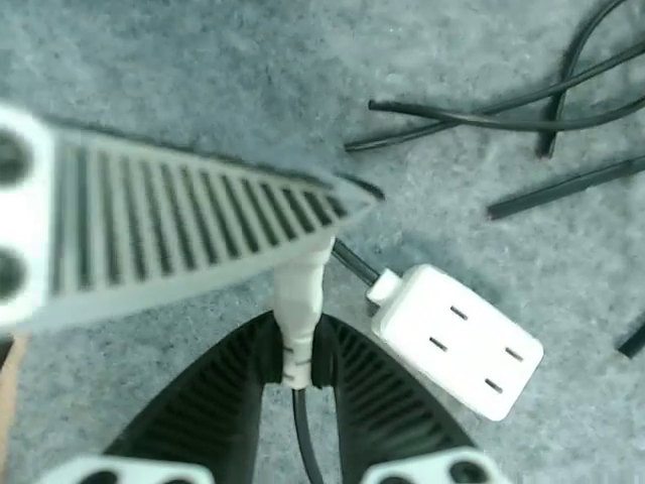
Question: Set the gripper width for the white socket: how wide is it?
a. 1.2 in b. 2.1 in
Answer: a. 1.2 in

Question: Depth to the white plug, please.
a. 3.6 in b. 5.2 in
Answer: a. 3.6 in

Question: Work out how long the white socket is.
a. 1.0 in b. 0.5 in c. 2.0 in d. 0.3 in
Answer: c. 2.0 in

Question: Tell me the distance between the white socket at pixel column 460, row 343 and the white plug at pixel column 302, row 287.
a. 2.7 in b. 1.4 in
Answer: a. 2.7 in

